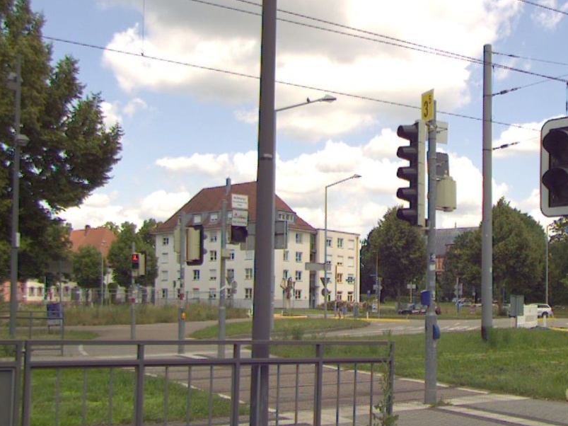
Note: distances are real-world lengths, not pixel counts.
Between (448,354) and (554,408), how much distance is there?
269 inches

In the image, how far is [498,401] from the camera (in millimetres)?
8682

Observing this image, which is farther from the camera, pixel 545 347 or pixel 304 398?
pixel 545 347

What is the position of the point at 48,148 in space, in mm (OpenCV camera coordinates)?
(-8892, -2260, 27777)

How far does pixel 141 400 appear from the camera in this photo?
8.89 meters

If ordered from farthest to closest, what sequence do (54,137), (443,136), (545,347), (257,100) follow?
(54,137) > (545,347) > (443,136) > (257,100)

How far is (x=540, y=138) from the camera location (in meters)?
7.17

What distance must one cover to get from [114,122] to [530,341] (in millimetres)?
16662

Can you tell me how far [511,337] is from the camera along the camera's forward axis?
63.0ft

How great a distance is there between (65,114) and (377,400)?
832 inches

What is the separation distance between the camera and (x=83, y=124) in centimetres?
2863

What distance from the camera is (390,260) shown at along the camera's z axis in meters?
78.6

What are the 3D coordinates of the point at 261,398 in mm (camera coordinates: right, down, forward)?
(-301, 2403, 9299)

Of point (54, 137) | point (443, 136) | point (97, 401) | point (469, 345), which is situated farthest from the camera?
point (54, 137)

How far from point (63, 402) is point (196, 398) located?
5.26 feet

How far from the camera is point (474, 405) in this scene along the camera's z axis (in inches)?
328

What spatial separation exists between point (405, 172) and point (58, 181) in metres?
20.6

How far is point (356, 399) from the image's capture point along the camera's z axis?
9017 millimetres

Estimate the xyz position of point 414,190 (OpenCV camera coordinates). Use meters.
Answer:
(1.74, -0.29, 9.20)

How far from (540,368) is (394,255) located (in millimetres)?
65528

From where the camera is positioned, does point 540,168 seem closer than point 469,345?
Yes

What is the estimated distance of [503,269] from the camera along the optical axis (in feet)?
247

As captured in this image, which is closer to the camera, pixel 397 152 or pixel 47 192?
pixel 397 152
